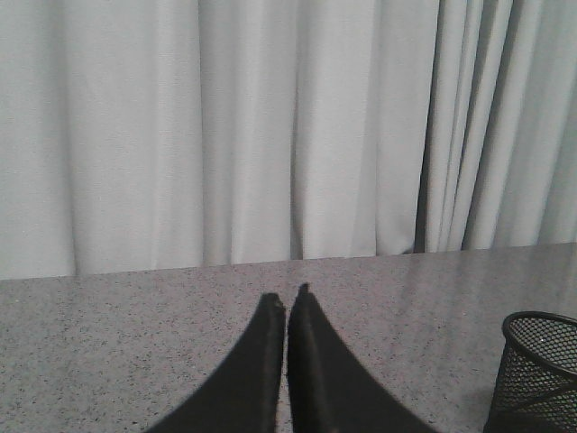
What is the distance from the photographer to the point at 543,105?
0.75m

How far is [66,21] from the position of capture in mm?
502

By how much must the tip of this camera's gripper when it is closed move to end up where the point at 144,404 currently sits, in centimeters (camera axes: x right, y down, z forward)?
(-11.6, 13.4, 24.7)

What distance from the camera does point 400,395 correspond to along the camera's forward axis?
396 millimetres

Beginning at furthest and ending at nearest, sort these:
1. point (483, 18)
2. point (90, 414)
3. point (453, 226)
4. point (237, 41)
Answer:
point (453, 226) > point (483, 18) > point (237, 41) > point (90, 414)

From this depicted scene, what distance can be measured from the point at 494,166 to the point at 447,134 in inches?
4.74

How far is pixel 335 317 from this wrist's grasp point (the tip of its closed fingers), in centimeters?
42.4

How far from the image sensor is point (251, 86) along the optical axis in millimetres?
575

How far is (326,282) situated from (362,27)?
0.35 metres

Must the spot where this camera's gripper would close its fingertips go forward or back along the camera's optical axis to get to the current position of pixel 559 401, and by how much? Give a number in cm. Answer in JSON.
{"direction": "forward", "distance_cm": 17.0}

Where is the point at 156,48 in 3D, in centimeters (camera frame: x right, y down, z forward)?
(-15.5, -17.5, 52.2)

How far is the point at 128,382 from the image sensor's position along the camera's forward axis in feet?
1.27

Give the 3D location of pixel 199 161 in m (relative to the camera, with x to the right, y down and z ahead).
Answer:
(-0.118, -0.048, 0.586)

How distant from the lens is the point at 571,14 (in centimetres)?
70.8

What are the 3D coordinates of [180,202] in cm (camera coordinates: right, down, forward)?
(-14.2, 0.5, 58.3)

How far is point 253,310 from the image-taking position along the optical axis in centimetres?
52.4

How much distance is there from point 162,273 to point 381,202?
35.5cm

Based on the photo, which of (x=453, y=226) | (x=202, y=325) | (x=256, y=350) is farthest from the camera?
(x=453, y=226)

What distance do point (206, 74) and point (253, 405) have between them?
1.830 feet

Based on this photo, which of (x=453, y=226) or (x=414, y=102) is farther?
(x=453, y=226)

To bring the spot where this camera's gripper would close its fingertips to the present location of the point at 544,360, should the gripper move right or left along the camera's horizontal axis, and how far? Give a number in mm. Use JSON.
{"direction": "right", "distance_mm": 167}

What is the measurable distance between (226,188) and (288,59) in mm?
193

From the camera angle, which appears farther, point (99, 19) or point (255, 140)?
point (255, 140)

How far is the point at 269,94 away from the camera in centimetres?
59.4

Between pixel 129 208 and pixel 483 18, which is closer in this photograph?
pixel 129 208

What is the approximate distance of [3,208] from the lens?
50.0 cm

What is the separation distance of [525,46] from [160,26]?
54.3cm
